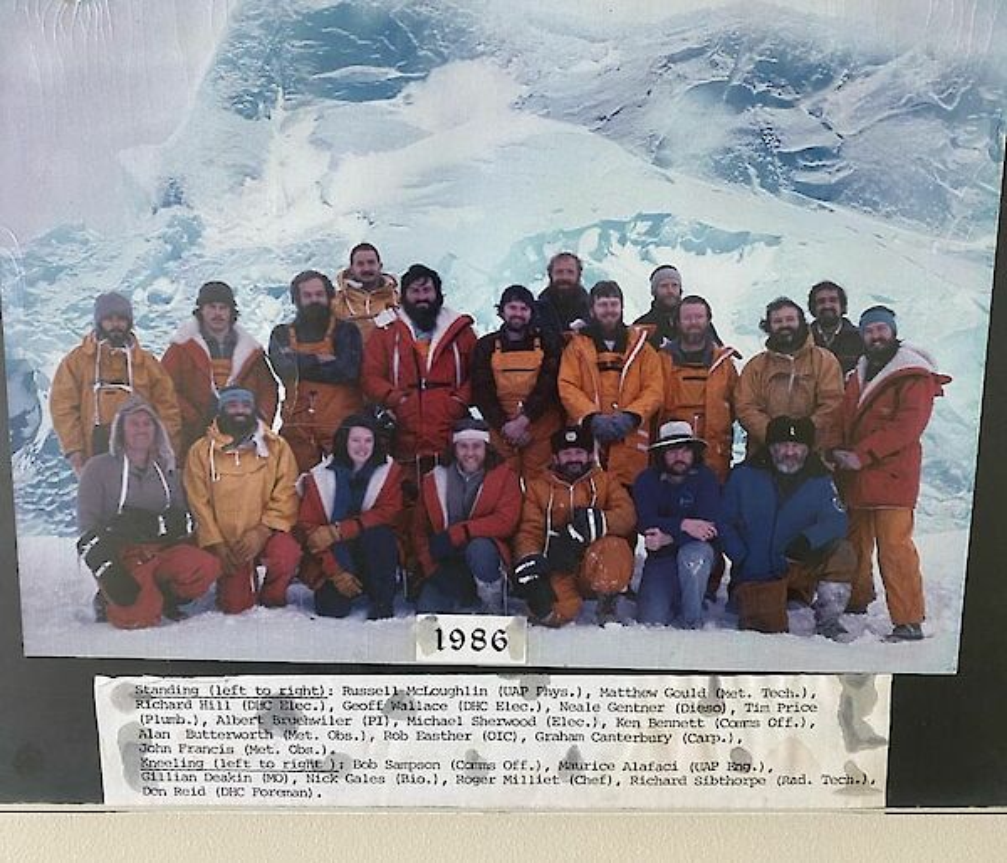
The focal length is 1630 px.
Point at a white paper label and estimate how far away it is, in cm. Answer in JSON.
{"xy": [492, 741], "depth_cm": 43.6}
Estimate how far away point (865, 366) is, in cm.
41.5
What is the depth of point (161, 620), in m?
0.43
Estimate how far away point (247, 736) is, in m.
0.44
